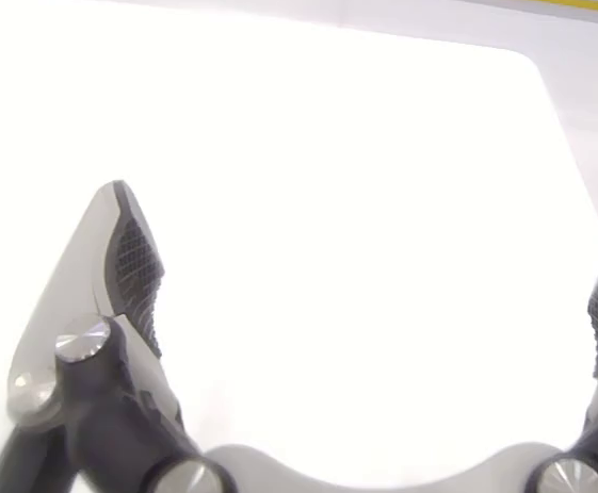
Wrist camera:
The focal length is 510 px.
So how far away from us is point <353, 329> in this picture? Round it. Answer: 31 cm
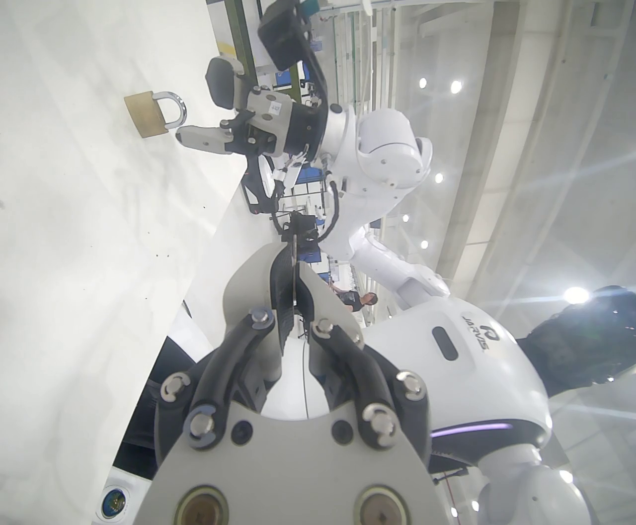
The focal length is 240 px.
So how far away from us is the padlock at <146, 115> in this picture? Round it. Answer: 26 cm
